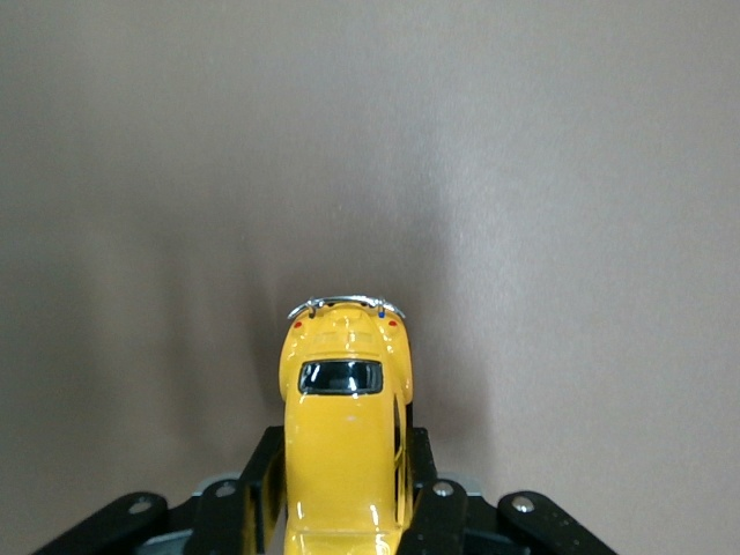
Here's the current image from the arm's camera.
Operator: What depth does the camera see point (533, 383) at, in centimeters? No need to be exact.
Robot: roughly 17 centimetres
Operator: What's the range from the camera to point (656, 187), in centimeters? No need to be exact.
Robot: roughly 16 centimetres
Operator: So how far away from us is point (348, 386) in this picture, in centimeters? No need to be exact.
Robot: roughly 13 centimetres
